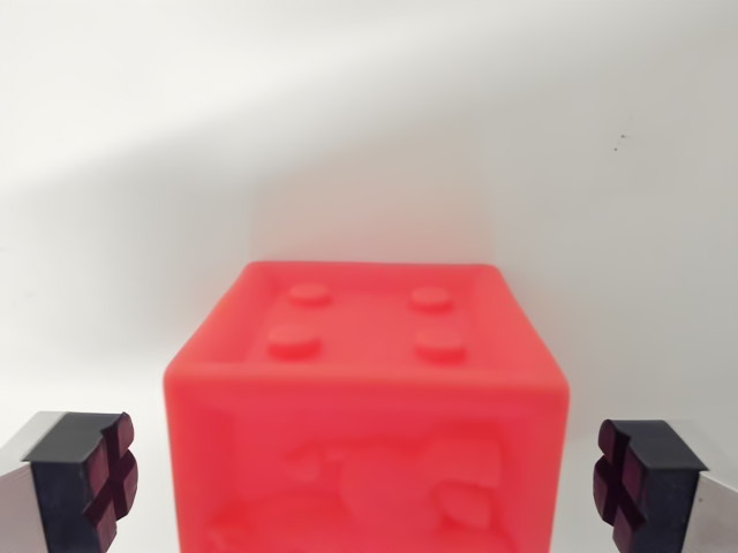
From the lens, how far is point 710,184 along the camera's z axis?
0.120 meters

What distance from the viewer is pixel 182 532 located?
84 mm

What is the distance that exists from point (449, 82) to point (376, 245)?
0.118 feet

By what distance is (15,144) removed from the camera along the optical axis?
0.118 m

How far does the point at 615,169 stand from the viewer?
12.0 centimetres

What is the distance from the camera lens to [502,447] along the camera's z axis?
0.271 ft

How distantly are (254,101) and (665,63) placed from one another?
0.264 feet

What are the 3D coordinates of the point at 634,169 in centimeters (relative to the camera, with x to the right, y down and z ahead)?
(5.2, -2.2, 12.0)

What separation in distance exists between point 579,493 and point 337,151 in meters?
0.099

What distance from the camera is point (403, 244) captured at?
0.407 ft

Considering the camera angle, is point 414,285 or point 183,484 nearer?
point 183,484

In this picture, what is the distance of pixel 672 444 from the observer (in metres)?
0.095

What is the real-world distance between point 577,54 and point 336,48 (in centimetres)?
4.6

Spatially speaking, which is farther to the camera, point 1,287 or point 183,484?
point 1,287

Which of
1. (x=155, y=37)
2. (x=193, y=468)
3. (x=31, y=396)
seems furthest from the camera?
(x=31, y=396)

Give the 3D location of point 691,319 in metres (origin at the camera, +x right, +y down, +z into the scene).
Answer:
(0.069, 0.009, 0.129)

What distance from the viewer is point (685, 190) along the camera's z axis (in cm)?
12.1

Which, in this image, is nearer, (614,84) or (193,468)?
(193,468)

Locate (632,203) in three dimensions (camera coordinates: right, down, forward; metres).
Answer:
(0.053, -0.016, 0.122)

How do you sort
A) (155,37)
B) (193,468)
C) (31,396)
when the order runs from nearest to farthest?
(193,468) → (155,37) → (31,396)

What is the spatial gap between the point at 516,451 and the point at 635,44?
0.267 ft

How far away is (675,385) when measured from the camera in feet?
0.438

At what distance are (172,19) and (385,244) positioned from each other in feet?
0.196
